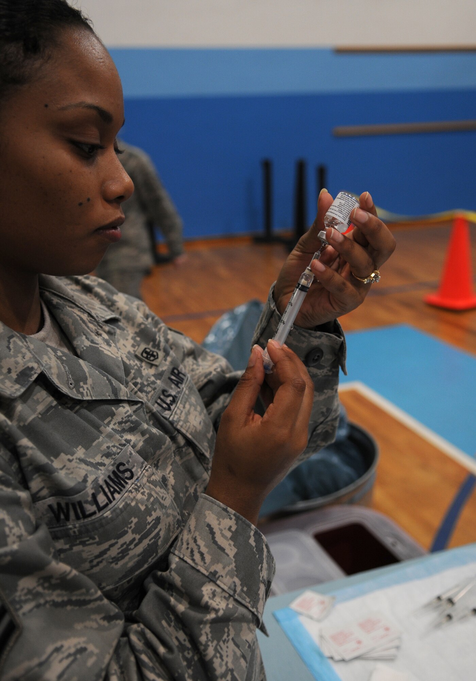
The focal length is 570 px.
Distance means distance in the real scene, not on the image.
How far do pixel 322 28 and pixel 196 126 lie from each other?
5.50 feet

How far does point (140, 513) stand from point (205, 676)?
179 mm

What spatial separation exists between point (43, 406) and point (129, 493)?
13cm

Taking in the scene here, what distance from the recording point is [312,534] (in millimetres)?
1560

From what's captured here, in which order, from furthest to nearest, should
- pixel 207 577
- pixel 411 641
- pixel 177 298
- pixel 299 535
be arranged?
pixel 177 298, pixel 299 535, pixel 411 641, pixel 207 577

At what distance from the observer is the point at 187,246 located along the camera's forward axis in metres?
6.28

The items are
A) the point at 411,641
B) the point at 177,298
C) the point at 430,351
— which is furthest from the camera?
the point at 177,298

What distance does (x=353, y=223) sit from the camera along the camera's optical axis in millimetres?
747

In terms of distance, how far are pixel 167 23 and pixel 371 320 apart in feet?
12.0

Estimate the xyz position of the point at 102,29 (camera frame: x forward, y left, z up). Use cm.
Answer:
(522, 125, 287)

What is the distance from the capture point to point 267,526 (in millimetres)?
1566

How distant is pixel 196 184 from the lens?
20.3 feet

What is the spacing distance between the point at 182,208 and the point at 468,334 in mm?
3585

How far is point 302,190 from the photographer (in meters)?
5.94

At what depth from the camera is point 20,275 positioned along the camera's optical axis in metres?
0.68

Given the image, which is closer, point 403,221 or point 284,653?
point 284,653

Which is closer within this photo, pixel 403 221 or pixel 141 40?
pixel 141 40

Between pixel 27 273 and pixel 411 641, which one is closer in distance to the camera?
pixel 27 273

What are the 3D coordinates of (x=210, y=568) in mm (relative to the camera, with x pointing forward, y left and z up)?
(613, 30, -246)

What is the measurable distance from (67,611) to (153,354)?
0.37m

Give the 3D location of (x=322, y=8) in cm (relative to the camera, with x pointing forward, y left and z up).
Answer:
(588, -88, 345)

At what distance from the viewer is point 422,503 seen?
2076 millimetres

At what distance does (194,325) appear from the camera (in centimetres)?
387
